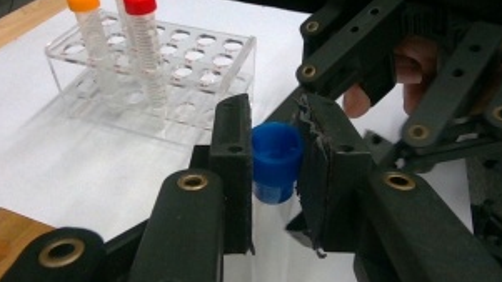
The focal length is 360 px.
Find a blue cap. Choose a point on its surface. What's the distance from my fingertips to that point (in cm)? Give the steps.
Where the fingertips would meet: pixel (271, 137), depth ≈ 11.4 cm
Blue cap: pixel (276, 154), depth ≈ 9.1 cm
Ahead = object depth - fingertip depth = 9.1 - 11.4 = -2.3 cm
Right of the fingertips ≈ -0.1 cm
Down from the fingertips ≈ 0.3 cm
Straight-line distance = √(ahead² + right² + down²) = √((-2.3)² + (-0.1)² + 0.3²) = 2.3 cm
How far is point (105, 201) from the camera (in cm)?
26.7
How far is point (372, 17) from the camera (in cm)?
13.8
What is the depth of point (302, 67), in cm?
14.5
